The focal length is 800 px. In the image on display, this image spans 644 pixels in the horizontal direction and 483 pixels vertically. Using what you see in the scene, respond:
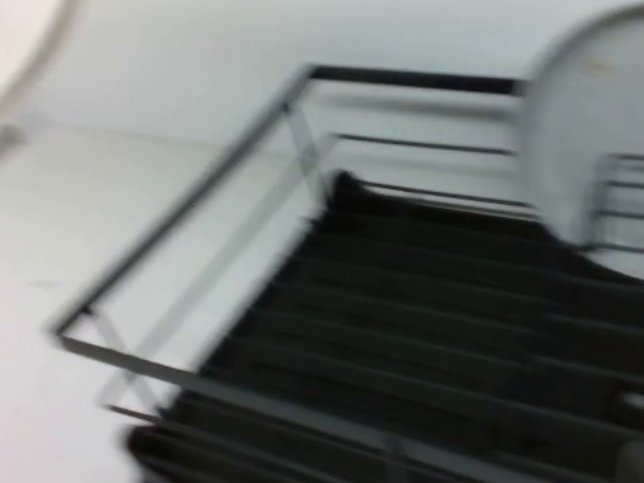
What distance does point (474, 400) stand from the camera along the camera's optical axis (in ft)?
1.462

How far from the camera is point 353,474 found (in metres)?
0.414

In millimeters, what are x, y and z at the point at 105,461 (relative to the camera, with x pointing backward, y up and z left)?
(-471, -128, 126)

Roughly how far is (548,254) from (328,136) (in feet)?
0.736

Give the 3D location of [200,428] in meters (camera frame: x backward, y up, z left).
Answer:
(-0.455, -0.106, 0.069)

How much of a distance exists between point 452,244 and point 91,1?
15.11 inches

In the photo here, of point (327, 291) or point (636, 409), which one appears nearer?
point (636, 409)

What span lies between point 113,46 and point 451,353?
0.438m

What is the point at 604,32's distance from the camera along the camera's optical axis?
47.3cm

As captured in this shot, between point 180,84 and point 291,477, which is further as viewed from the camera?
point 180,84

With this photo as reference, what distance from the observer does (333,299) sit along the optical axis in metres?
0.532

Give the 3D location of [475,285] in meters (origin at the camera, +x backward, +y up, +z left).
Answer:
(-0.516, -0.028, -0.100)

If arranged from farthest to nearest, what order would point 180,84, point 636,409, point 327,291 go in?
point 180,84 > point 327,291 > point 636,409

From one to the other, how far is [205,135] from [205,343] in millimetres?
281

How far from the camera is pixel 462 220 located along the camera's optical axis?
1.862 ft

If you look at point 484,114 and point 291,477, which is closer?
point 291,477

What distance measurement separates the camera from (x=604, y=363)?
1.456 ft

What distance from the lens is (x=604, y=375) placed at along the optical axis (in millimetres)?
435

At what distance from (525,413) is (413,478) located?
0.239ft

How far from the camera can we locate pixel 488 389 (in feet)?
1.475

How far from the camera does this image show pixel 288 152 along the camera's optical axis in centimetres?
66.9

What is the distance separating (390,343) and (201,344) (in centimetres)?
12.7

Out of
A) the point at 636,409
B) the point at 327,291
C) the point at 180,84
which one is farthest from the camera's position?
the point at 180,84
